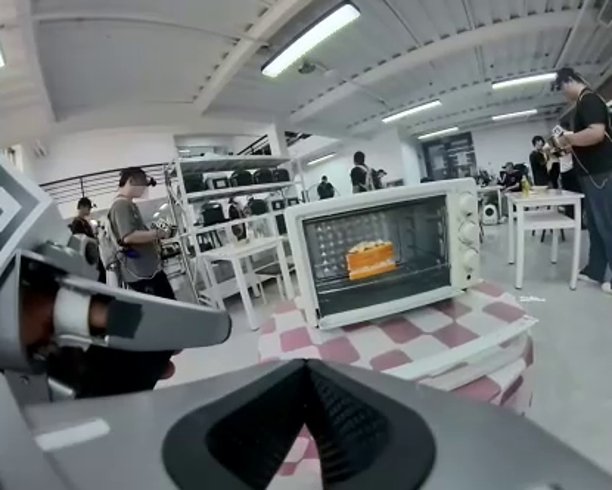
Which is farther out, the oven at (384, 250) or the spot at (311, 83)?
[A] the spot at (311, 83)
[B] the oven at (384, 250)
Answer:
[A]
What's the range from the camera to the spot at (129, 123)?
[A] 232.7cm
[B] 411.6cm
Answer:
[A]
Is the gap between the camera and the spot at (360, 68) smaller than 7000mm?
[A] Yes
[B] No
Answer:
[A]
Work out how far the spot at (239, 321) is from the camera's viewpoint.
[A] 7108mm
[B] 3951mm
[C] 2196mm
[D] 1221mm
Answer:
[C]
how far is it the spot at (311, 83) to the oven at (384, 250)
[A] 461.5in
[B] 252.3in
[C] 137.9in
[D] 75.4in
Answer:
[C]
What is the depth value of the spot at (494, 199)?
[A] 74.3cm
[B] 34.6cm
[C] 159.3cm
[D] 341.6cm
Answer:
[D]
